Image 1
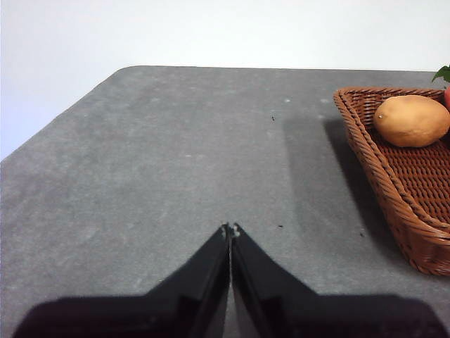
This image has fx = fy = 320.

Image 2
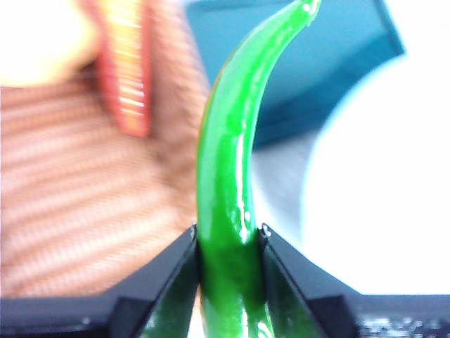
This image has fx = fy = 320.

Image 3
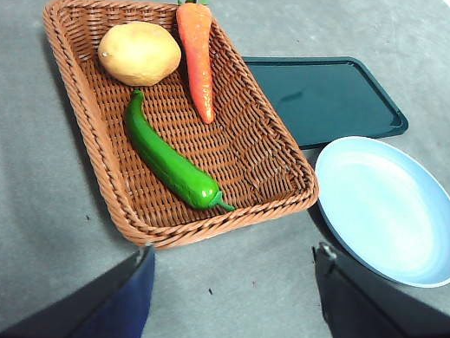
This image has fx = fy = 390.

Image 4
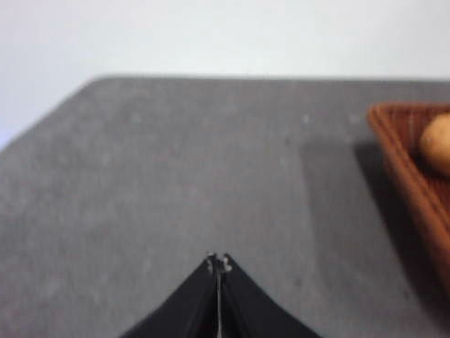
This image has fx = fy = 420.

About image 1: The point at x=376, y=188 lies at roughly 11 inches from the camera.
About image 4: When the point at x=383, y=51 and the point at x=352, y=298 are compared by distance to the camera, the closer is the point at x=352, y=298.
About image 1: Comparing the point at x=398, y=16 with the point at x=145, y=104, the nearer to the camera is the point at x=145, y=104.
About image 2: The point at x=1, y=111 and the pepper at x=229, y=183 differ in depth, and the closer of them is the pepper at x=229, y=183.
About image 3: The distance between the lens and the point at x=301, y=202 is 14 inches.
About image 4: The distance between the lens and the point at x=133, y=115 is 23 inches.
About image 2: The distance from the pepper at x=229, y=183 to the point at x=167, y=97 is 6 inches.
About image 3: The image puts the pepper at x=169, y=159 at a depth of 14 inches.
